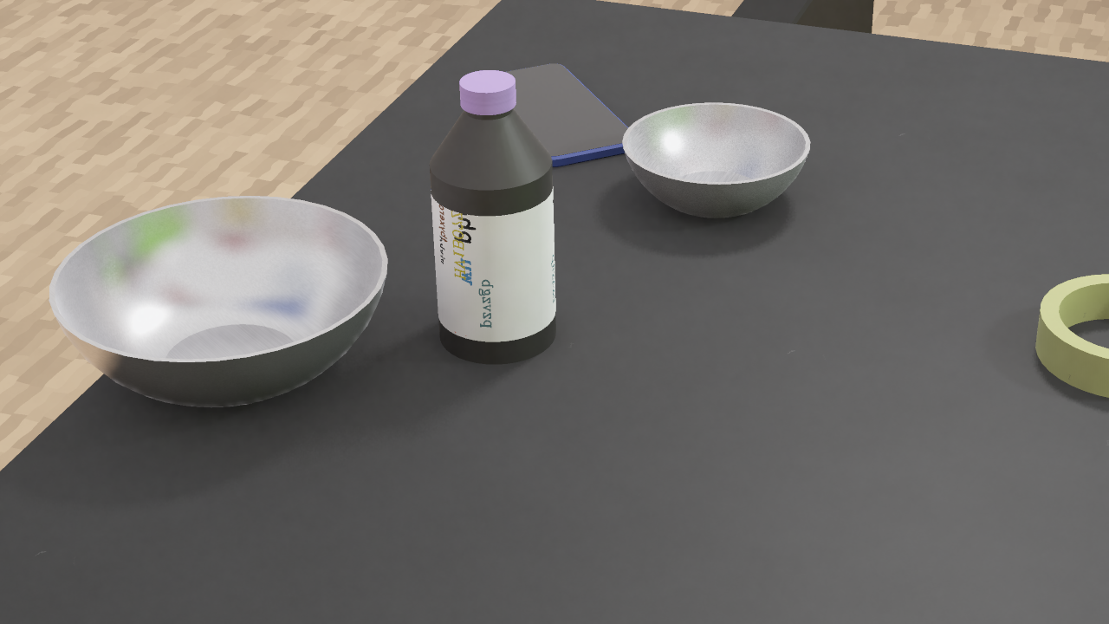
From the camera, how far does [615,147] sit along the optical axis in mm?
1295

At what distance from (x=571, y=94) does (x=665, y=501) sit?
1.577 ft

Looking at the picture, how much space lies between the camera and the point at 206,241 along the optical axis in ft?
3.701

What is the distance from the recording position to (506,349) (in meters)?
1.070

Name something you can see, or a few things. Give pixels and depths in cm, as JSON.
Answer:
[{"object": "bottle", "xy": [493, 229], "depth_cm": 103.0}, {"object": "bowl", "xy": [716, 157], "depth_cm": 127.0}]

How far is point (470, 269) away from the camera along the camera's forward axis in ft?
3.430

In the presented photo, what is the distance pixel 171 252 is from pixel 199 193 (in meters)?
1.544

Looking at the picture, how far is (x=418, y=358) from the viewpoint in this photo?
1082 mm

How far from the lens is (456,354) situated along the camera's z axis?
108.2cm

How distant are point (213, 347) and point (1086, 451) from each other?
0.483m

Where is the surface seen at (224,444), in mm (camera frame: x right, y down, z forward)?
(-175, 70, 1012)

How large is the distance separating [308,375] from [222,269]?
0.466ft

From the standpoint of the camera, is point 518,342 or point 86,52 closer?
point 518,342

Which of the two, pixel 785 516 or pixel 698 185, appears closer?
pixel 785 516

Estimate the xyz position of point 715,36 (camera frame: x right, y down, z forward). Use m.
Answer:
(0.124, -0.212, 1.474)

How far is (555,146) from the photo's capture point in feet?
4.246

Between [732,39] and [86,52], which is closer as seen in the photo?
[732,39]

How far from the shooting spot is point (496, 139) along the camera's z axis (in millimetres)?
1020
